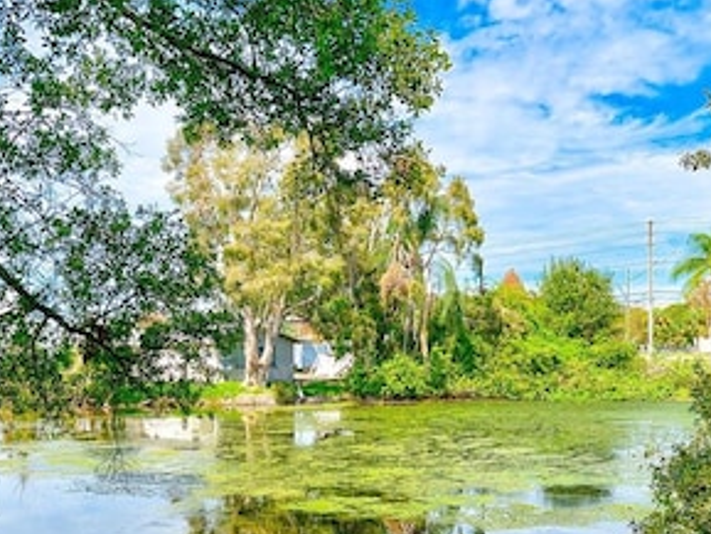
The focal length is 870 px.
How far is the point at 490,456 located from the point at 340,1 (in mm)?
13701

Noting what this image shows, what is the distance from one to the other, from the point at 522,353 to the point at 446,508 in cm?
2715

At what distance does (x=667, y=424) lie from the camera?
2364cm

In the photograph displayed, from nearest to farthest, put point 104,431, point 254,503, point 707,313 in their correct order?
point 254,503
point 104,431
point 707,313

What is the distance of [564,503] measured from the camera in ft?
38.8

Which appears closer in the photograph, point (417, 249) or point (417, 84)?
point (417, 84)

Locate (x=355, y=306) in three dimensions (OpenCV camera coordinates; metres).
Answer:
(-0.04, 1.67, 35.62)

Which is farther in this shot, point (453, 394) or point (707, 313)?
point (707, 313)

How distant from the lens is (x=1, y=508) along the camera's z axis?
11502 millimetres

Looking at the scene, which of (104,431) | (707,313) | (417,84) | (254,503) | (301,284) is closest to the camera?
(417,84)

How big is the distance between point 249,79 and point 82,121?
120 cm

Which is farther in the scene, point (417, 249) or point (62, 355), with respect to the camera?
point (417, 249)

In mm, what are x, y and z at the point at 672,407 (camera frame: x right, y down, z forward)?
(11198, 5048, 31388)

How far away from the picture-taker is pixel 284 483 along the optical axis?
43.8 feet

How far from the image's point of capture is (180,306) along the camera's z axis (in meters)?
5.37

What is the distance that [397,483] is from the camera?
530 inches

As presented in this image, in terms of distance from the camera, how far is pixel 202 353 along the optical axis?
5448 mm

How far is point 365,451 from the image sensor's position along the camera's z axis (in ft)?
57.3

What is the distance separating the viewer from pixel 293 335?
4302 centimetres

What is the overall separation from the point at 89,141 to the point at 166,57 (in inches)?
31.4

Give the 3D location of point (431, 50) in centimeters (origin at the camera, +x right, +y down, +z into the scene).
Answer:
(41, -118, 505)

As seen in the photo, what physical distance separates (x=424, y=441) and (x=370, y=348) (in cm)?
1654

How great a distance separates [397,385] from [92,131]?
28.6 metres
